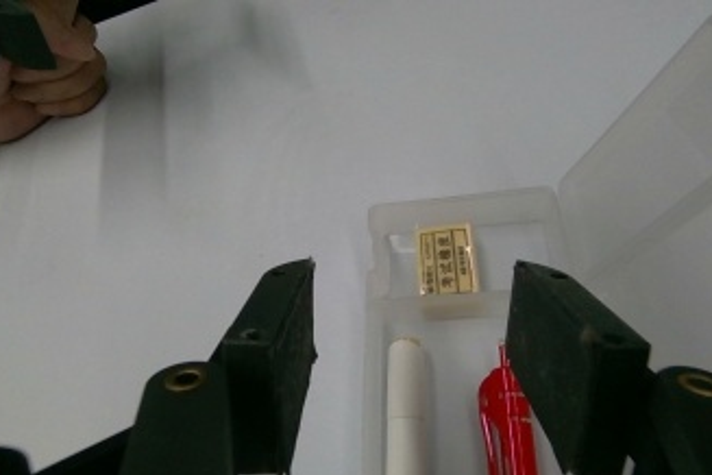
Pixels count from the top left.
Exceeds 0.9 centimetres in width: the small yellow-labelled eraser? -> Yes
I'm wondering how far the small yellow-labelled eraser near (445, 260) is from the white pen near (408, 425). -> 6.2 centimetres
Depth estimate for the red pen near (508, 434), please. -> 14.6 centimetres
